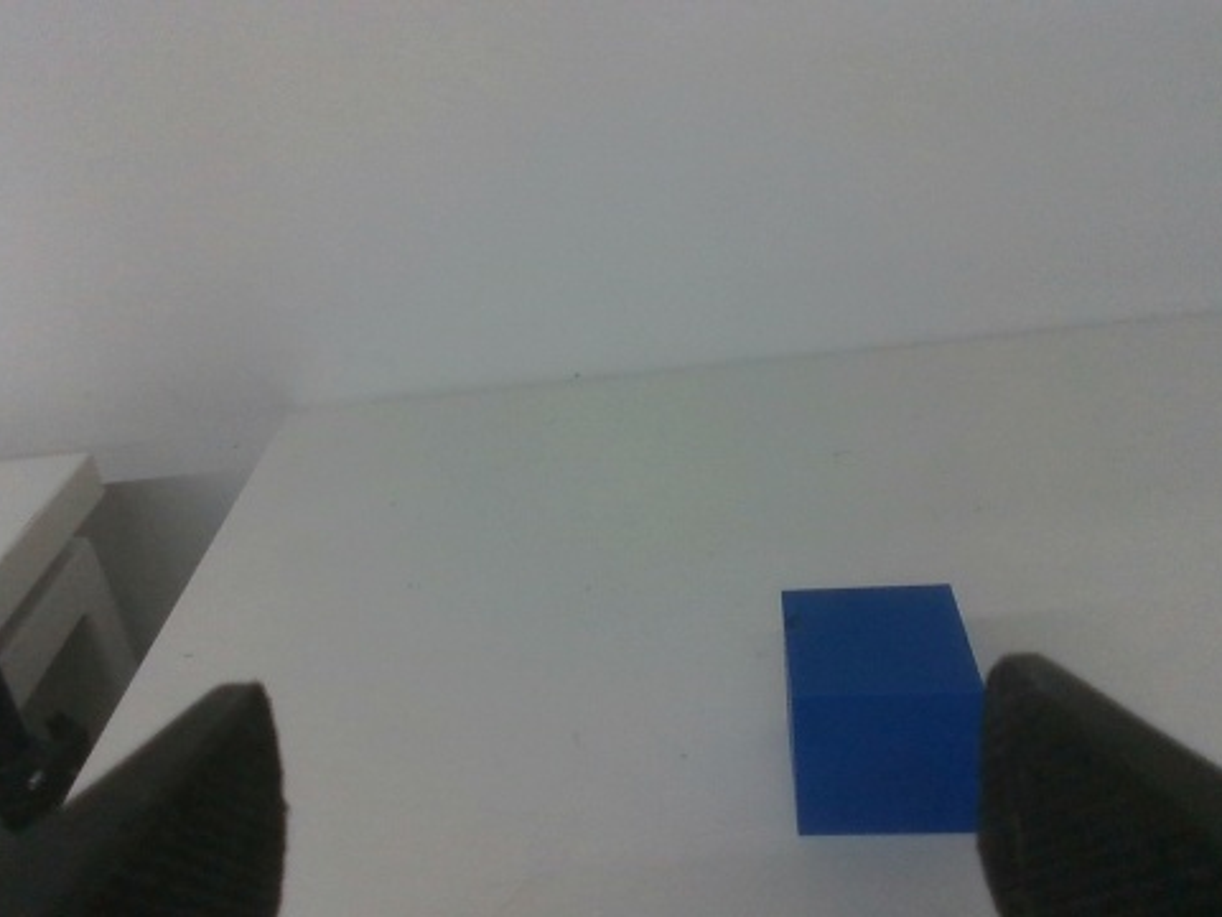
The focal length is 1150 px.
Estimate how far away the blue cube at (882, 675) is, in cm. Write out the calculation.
Real size ≈ 7.0 cm
Endpoints: (879, 586), (889, 833)
Size in the image = √((889 − 879)² + (833 − 586)²) = 247 px
Distance = focal length × real size ÷ size in the image = 1150 × 7.0 ÷ 247 = 32.6 cm
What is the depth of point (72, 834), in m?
0.09
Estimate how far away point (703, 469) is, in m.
0.55
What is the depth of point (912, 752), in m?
0.31
